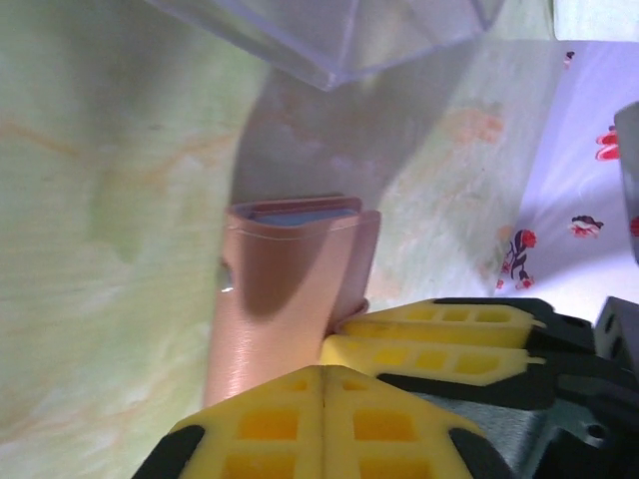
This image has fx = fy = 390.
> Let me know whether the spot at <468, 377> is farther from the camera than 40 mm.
yes
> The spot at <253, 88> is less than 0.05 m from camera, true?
no
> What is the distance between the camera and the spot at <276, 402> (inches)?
Estimated at 2.8 in.
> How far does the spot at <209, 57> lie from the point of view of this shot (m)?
Maybe 0.087 m.
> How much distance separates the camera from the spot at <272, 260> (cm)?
That's 10.1 cm.
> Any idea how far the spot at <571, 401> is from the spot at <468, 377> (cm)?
Around 2.1 cm, point to point.
